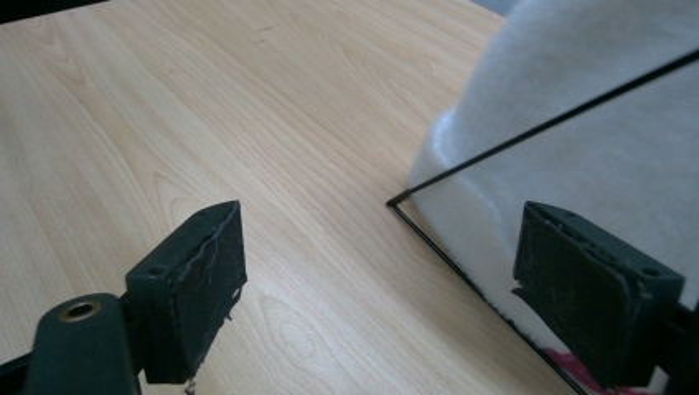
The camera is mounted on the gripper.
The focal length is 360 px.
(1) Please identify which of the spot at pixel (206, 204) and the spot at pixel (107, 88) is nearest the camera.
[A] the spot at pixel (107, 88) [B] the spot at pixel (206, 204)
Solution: B
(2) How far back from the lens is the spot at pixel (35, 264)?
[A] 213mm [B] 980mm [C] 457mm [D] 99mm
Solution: A
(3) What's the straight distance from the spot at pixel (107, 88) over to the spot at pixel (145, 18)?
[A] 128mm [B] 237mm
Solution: A
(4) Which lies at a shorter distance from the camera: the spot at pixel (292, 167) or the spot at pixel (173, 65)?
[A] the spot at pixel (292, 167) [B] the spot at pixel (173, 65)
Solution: A
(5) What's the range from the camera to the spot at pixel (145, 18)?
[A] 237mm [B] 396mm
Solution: B
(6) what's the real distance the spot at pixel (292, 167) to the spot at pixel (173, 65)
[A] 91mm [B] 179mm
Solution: B
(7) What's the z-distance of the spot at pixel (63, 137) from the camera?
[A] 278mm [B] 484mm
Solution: A
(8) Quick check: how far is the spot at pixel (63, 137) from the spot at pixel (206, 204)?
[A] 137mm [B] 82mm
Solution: A
